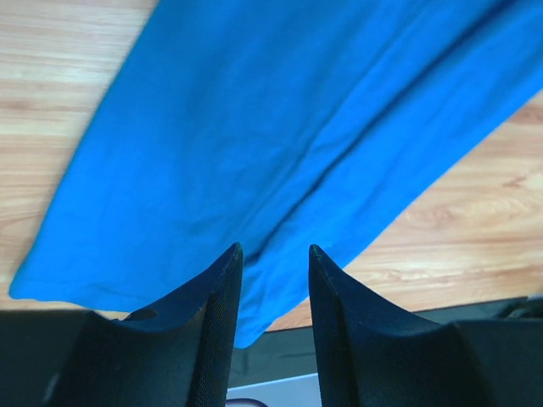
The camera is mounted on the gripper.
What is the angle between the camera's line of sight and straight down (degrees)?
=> 41
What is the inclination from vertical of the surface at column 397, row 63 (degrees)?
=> 86
